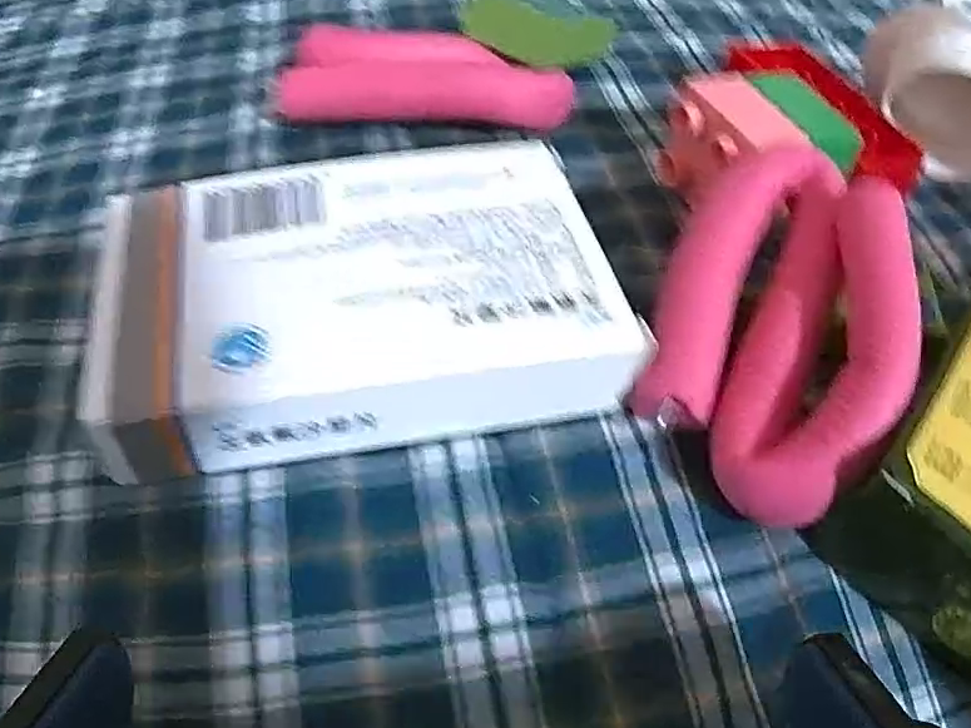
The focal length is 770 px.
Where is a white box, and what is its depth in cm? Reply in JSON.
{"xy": [275, 315], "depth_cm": 13.6}
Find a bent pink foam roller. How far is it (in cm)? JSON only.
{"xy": [462, 94], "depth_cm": 19.9}
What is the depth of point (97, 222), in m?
0.182
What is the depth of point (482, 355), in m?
0.134
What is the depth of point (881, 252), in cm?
12.7
